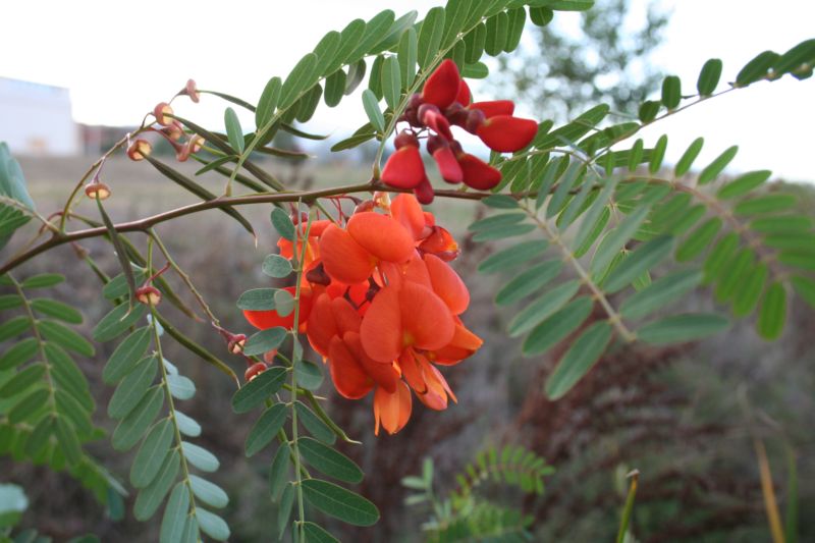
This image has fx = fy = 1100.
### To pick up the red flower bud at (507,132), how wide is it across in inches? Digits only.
0.4

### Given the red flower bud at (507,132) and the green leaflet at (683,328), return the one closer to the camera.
green leaflet

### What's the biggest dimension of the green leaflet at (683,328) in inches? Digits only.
0.9

